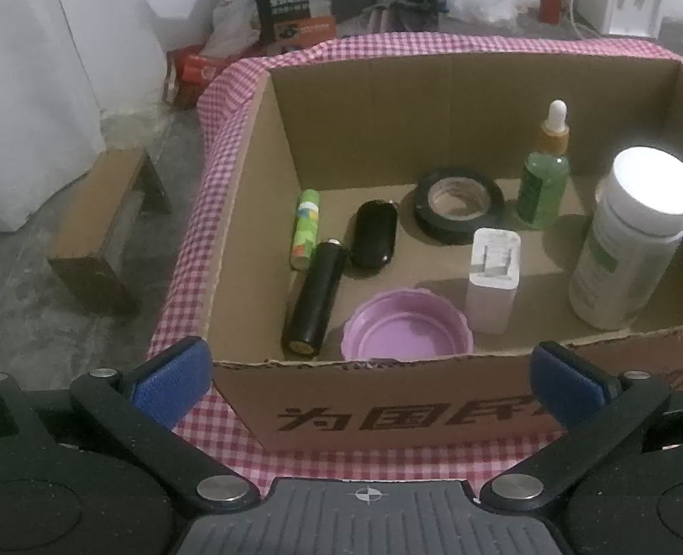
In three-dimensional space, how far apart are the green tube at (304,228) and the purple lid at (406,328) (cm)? 10.3 cm
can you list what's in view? An open box with a green dropper bottle, a white bottle, black tape, a purple dish, a small white container, a green and yellow tube and two black items, plus a checkered cloth and a low stool.
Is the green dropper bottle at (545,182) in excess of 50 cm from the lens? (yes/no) no
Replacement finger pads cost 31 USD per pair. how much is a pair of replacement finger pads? 31 USD
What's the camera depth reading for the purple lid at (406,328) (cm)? 30.3 cm
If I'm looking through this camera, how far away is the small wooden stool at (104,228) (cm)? 83.8 cm
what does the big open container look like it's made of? Brown cardboard
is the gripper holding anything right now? No, nothing between the jaws
